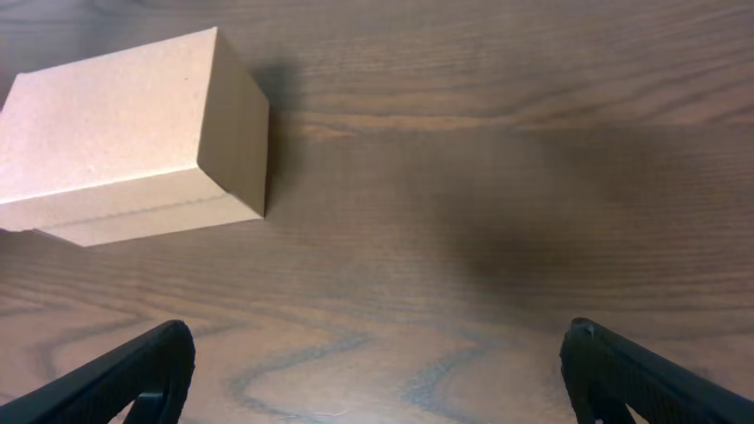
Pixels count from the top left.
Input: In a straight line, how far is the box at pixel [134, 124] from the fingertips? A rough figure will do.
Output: 27 centimetres.
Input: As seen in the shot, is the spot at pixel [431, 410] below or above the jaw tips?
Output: Below.
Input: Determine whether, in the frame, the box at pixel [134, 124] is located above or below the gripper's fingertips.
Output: Above.
